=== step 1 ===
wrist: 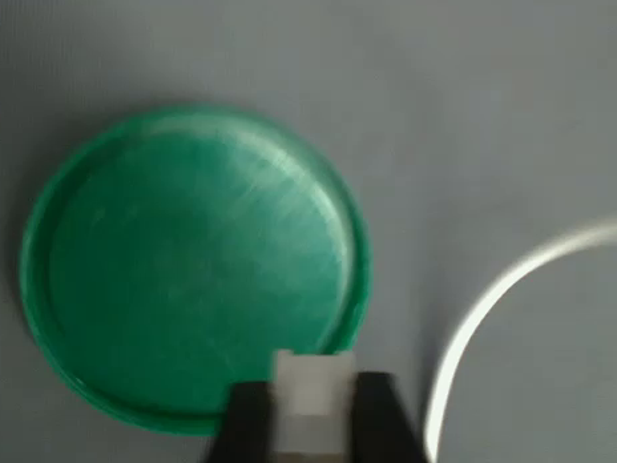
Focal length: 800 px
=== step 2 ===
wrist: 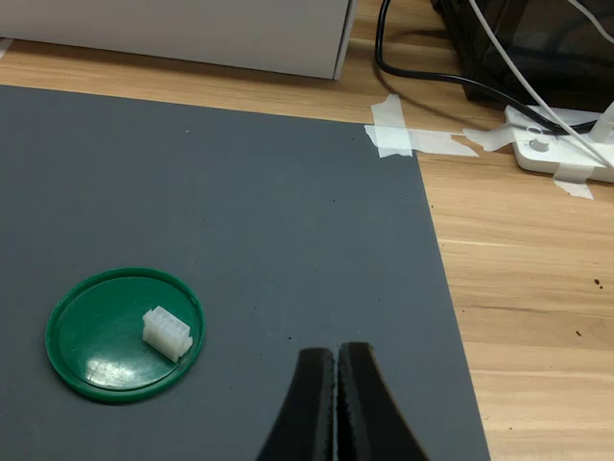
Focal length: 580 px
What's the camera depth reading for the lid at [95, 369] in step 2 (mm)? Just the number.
319

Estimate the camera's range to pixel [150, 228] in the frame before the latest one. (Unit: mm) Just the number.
201

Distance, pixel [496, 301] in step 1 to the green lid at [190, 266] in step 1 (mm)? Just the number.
83

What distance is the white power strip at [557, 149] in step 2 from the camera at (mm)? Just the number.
505

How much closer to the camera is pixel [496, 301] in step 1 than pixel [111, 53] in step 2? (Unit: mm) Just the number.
309

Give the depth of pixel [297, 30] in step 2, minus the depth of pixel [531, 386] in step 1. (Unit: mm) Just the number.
284

